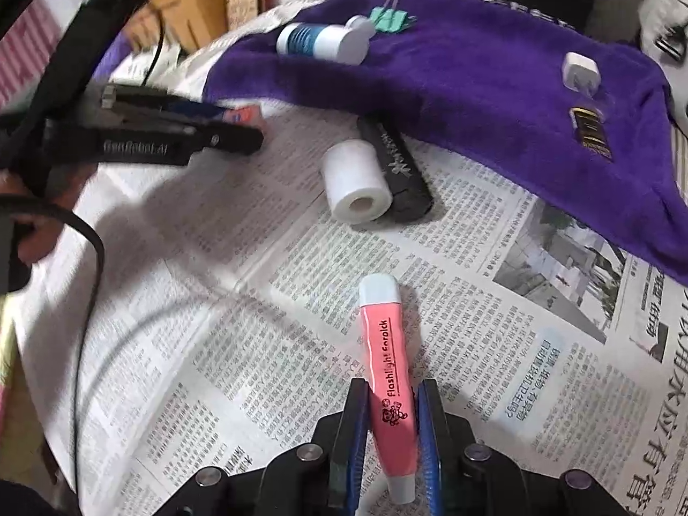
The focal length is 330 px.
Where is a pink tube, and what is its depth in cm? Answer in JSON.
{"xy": [389, 369], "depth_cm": 11.6}
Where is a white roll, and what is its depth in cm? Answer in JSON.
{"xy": [356, 182], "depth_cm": 13.5}
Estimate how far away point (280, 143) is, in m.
0.187
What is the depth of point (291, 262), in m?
0.150
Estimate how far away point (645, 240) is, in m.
0.133
